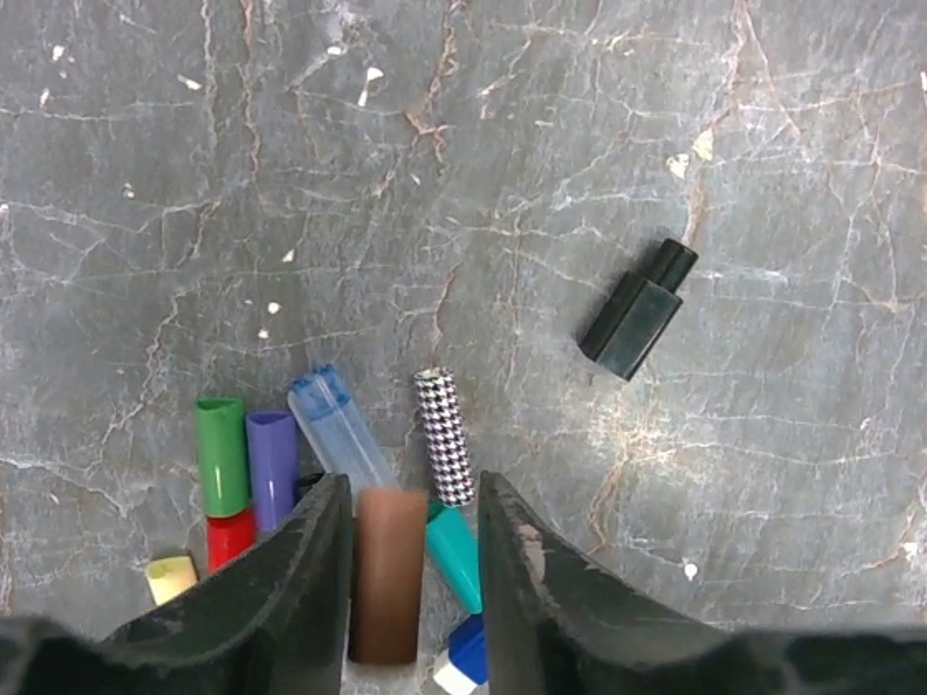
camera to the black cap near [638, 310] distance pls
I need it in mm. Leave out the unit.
166
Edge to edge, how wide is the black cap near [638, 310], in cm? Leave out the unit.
1.5
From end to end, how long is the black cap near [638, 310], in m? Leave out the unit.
0.033
